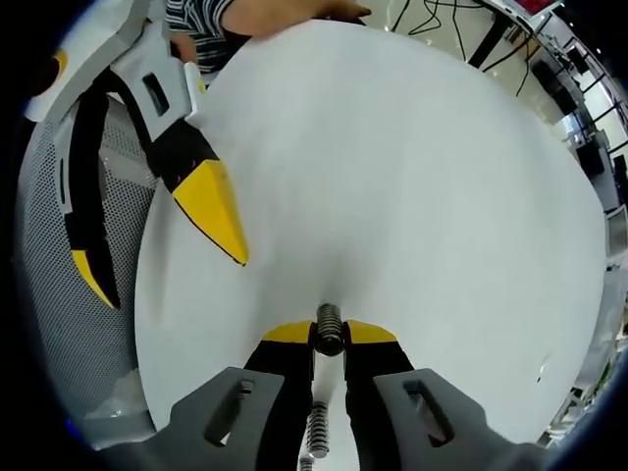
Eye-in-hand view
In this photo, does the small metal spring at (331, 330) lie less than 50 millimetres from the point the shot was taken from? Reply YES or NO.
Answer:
NO
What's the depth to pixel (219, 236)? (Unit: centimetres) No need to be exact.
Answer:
The camera is 7 centimetres from pixel (219, 236).
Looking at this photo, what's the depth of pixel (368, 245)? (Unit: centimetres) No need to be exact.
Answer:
About 15 centimetres.
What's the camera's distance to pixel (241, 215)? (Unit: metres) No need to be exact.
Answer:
Pixel (241, 215) sits about 0.15 metres away.
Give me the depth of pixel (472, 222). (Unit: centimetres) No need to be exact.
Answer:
Estimated at 15 centimetres.
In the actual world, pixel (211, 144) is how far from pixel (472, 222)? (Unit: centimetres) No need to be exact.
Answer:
approx 24 centimetres
